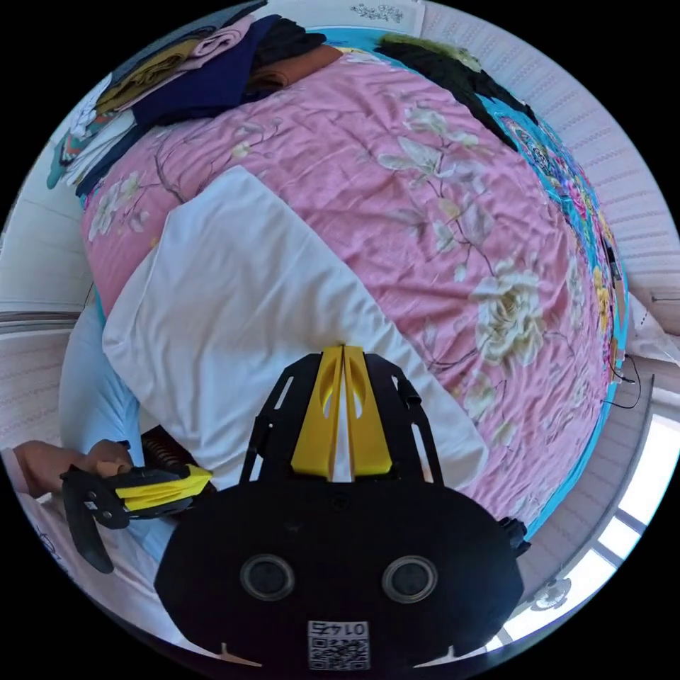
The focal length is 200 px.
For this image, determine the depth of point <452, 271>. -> 18.4 cm
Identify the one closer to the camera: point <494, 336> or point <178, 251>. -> point <178, 251>
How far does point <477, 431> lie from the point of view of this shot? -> 18.3 cm
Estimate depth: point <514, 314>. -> 18.9 cm
